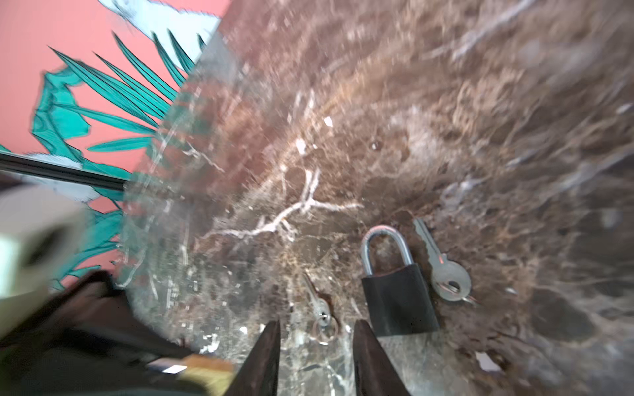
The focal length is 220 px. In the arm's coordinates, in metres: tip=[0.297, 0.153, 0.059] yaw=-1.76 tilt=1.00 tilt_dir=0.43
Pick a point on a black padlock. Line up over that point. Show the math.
Black padlock: pixel (398, 301)
Where the gripper would land: (366, 317)
Error right in the image ≈ 0.026 m
Error up in the image ≈ 0.010 m
Image right, in the arm's axes = (cos(yaw), sin(yaw)) = (cos(-1.76), sin(-1.76)) = (-0.188, -0.982)
Image up, in the arm's axes = (-sin(yaw), cos(yaw)) = (0.982, -0.188)
Move = error right · image right + error up · image up = 0.026 · (-0.188, -0.982) + 0.010 · (0.982, -0.188) = (0.005, -0.027) m
Target = tip + move = (0.297, 0.153) + (0.005, -0.027) = (0.302, 0.126) m
Length of the move = √(0.005² + (-0.027)²) = 0.027 m
Lined up before moving (within 0.02 m)? 0.027 ≥ 0.02, so no
